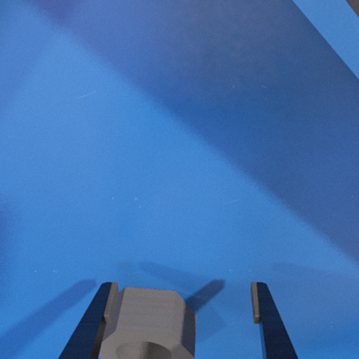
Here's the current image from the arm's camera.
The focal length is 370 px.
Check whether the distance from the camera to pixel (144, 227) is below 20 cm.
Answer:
yep
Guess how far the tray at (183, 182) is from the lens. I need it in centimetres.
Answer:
12.4 cm
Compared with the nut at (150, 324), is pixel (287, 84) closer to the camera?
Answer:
yep
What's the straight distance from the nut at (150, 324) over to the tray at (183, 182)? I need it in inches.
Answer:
2.6 in
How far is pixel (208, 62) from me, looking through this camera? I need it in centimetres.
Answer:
9.6 cm
